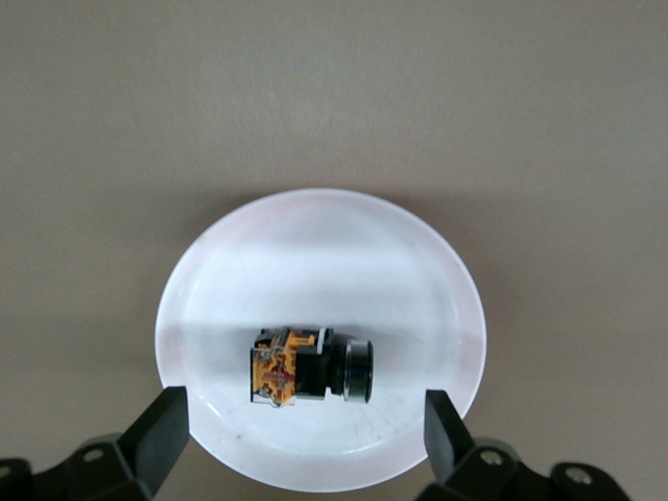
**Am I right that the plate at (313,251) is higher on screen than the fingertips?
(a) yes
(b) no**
(a)

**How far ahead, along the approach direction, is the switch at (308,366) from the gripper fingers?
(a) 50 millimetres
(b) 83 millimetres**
(a)

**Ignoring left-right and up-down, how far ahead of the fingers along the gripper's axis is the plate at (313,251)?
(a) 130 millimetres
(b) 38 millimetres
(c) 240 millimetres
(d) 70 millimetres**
(d)

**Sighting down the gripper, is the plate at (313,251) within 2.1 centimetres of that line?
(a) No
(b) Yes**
(a)

